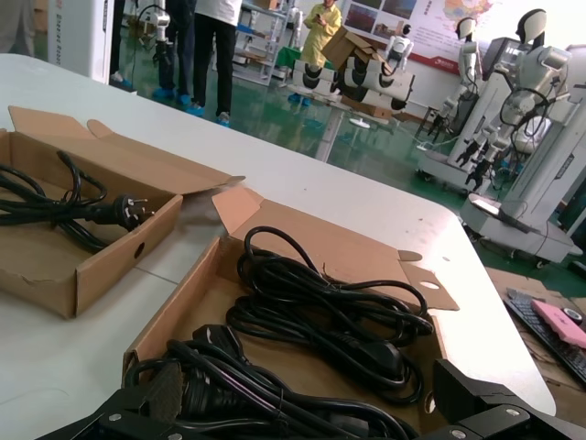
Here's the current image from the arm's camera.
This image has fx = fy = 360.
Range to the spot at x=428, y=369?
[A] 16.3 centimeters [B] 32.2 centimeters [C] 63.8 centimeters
B
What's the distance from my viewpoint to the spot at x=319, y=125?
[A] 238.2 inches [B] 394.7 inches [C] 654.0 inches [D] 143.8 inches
D
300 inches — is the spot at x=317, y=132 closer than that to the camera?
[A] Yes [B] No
A
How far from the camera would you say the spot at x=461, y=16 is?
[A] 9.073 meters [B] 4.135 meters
B
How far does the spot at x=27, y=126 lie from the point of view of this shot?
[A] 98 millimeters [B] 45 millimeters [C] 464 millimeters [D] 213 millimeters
C
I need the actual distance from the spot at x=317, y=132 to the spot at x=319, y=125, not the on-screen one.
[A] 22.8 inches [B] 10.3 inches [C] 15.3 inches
B
